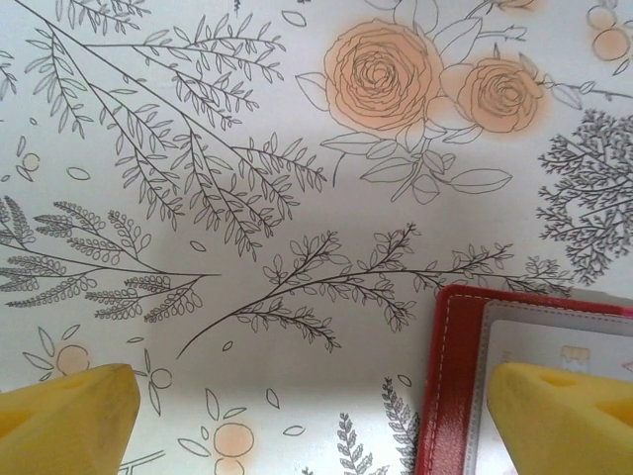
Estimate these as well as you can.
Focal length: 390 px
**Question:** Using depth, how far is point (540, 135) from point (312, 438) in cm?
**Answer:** Just about 12.6 cm.

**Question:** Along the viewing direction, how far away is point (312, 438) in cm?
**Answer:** About 12.3 cm from the camera.

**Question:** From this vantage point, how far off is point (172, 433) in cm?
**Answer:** Maybe 12.3 cm.

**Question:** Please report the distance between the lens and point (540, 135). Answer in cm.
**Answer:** Roughly 13.0 cm.

